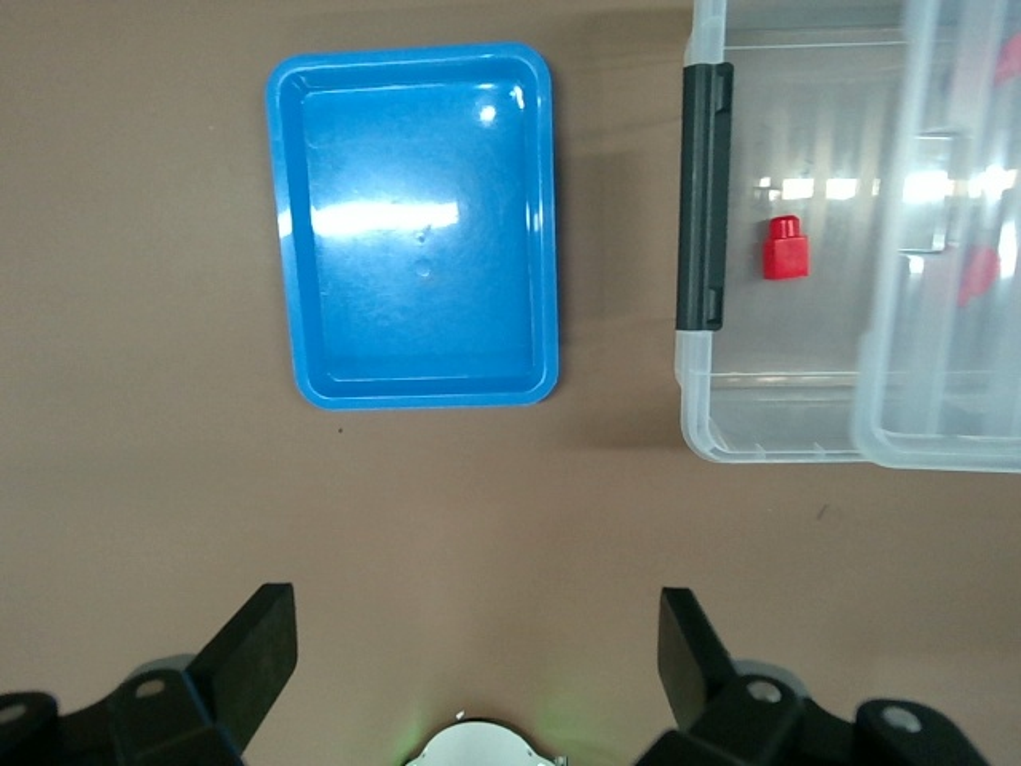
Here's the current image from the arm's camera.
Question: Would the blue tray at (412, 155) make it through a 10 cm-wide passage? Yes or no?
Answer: No

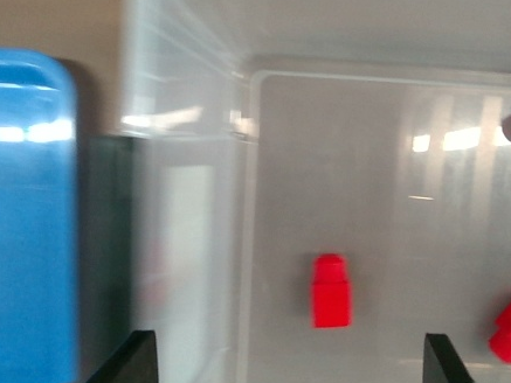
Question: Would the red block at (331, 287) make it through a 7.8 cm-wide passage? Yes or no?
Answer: Yes

